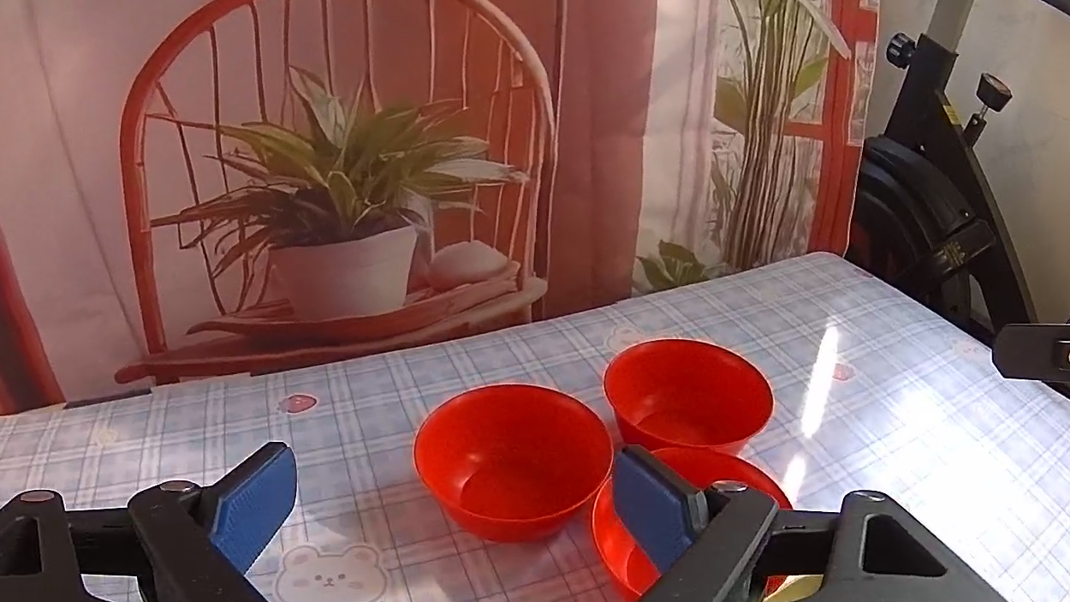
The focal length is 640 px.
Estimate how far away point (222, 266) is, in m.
0.571
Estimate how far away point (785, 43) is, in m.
0.637
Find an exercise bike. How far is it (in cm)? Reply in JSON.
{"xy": [931, 230], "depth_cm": 74.6}
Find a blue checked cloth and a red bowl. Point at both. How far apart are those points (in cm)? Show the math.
Blue checked cloth: at (893, 401), depth ~ 43.7 cm
Red bowl: at (508, 458), depth ~ 41.3 cm
Gap across the image ~ 33.1 cm
Depth gap = 43.7 - 41.3 = 2.4 cm
Distance = sqrt(gap across the image**2 + depth gap**2) = sqrt(33.1**2 + 2.4**2) = 33.2 cm
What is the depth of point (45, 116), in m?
0.448
